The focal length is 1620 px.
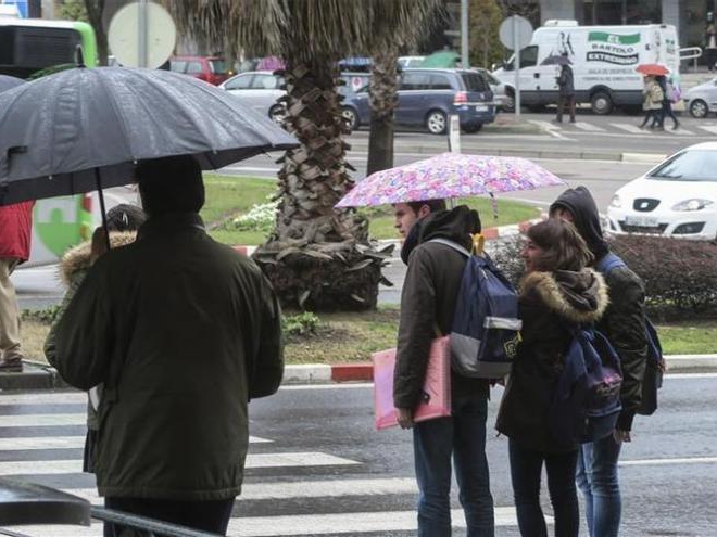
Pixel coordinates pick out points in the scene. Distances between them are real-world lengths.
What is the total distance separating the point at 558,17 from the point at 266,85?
19856 mm

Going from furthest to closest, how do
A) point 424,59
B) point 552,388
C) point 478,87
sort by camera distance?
point 424,59 → point 478,87 → point 552,388

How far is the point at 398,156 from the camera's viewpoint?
35.0 metres

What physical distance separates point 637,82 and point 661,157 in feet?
37.1

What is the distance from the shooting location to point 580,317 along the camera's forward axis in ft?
21.1

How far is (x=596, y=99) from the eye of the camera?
155 ft

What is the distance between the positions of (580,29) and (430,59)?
206 inches

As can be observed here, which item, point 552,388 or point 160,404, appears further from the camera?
point 552,388

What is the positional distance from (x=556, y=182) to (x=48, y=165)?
3353 mm

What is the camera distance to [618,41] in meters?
45.2

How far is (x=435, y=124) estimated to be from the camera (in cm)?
4072

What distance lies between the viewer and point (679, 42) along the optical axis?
189ft

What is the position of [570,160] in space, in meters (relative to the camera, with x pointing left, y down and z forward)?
(-4.68, -2.39, 35.69)

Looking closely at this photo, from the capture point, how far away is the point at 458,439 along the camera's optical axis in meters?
6.68

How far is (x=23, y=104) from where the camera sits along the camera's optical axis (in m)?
4.85

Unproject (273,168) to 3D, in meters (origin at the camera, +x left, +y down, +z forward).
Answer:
(1.83, -2.15, 34.81)

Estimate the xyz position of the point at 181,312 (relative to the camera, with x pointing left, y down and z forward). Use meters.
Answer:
(0.51, 0.13, 4.64)

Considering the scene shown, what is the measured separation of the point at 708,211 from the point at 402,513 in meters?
13.7

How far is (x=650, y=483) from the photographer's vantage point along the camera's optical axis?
9.20 meters

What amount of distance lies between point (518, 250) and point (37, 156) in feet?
36.1

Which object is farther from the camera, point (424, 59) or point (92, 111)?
point (424, 59)

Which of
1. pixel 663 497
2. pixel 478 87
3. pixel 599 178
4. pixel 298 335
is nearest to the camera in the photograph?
pixel 663 497

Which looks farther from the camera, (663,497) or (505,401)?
(663,497)
